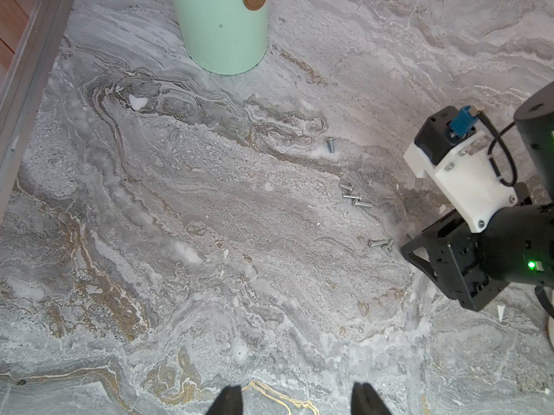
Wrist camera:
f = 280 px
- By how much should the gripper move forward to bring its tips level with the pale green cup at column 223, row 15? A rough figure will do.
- 27 centimetres
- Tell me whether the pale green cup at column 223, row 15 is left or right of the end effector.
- left
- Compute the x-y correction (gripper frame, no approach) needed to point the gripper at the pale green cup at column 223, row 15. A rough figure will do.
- 7 centimetres left; 15 centimetres up
